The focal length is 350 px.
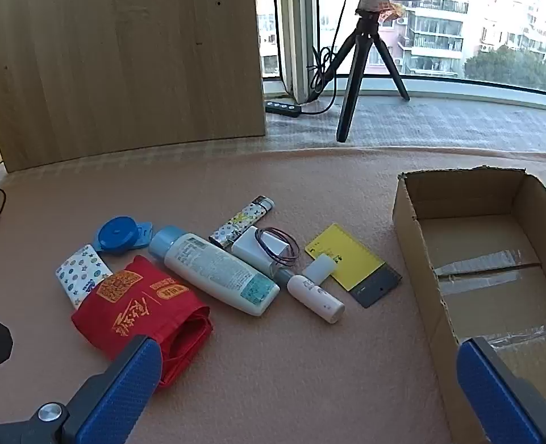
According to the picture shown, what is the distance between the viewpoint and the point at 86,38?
434 millimetres

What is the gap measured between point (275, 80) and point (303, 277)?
43.5cm

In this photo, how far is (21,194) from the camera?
0.508 metres

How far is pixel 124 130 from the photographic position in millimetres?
524

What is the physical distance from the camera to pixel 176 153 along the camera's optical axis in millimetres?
514

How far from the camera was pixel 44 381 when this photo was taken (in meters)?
0.272

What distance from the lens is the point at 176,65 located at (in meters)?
0.461

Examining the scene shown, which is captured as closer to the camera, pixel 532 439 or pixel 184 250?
pixel 532 439

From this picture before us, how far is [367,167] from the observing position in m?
0.438

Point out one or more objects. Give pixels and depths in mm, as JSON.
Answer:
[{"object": "yellow notepad", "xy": [344, 261], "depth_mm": 338}, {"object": "white charger", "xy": [259, 254], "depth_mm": 328}, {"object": "patterned lighter", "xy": [241, 221], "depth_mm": 380}, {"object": "small white tube", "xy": [318, 298], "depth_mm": 293}, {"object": "open cardboard box", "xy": [426, 292], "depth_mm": 264}]

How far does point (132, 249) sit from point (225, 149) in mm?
205

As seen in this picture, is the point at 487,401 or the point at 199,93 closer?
the point at 487,401

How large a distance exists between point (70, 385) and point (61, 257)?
7.01 inches

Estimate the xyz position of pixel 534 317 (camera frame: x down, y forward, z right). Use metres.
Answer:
(0.090, 0.257, 0.247)

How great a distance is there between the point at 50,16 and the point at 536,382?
0.774 m

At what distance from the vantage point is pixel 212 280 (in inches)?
12.22

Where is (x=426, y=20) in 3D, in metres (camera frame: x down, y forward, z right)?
(-0.378, 0.525, 0.272)

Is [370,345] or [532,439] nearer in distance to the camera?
[532,439]
